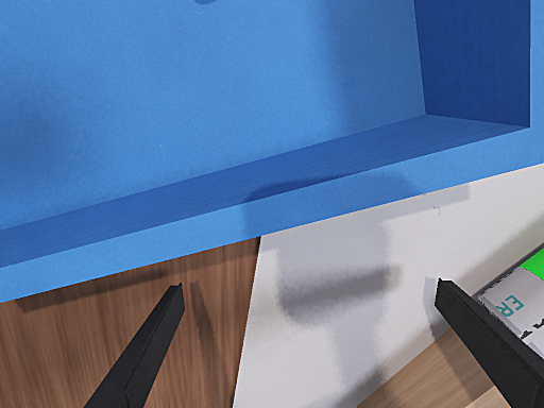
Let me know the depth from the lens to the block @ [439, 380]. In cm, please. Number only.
11.6
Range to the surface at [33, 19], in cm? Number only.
8.5
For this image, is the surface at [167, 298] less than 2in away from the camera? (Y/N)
N
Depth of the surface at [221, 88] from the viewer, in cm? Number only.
9.1
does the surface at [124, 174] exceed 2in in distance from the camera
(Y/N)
Y
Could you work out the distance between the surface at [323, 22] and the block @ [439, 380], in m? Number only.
0.127
